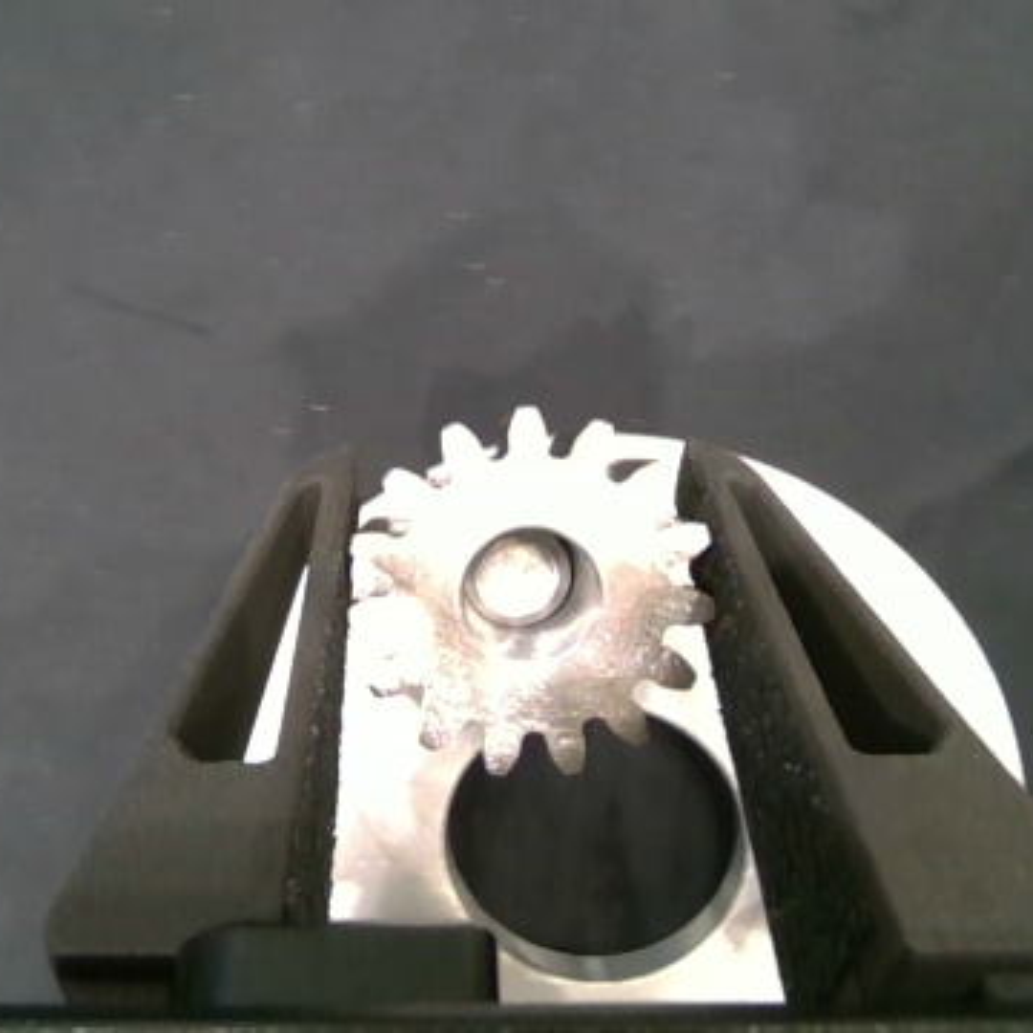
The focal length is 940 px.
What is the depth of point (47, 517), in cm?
16.6
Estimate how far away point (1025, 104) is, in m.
0.142
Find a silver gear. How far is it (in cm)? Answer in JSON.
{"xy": [520, 549], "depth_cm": 11.1}
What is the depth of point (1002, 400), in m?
0.148
